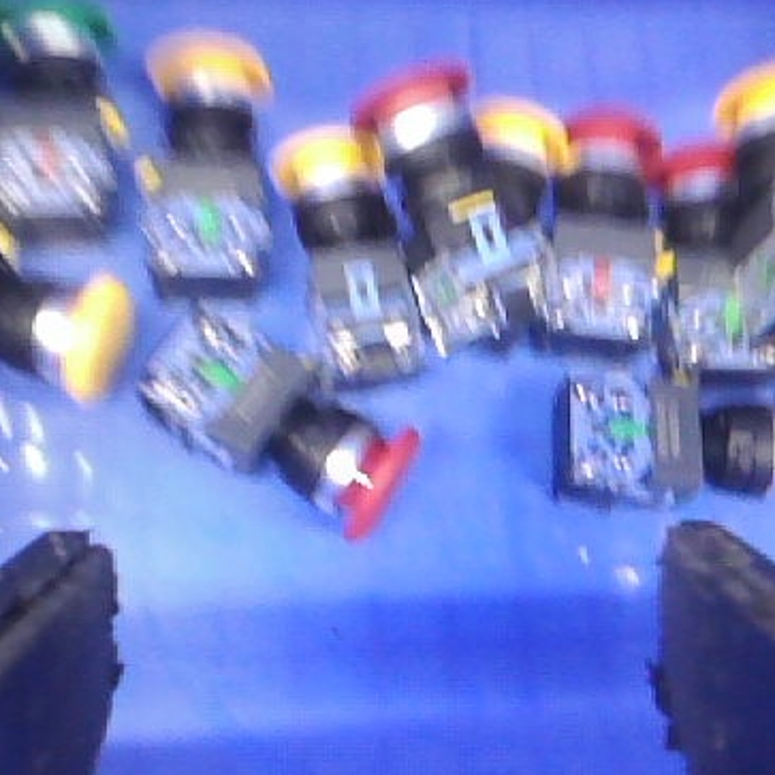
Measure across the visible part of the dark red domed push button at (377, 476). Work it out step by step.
Actual size ≈ 3.5 cm
Opposite edges: (344, 533), (406, 429)
Size in the image = √((406 - 344)² + (533 - 429)²) = 121 px
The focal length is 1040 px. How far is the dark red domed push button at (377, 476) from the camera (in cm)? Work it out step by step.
Distance = focal length · actual size / size in the image = 1040 · 3.5 / 121 = 30.1 cm
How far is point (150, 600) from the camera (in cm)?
29.8
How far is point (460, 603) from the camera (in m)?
0.31
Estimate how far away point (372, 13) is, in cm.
37.5
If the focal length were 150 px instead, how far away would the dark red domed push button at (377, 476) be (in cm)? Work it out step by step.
Distance = focal length · actual size / size in the image = 150 · 3.5 / 121 = 4.3 cm
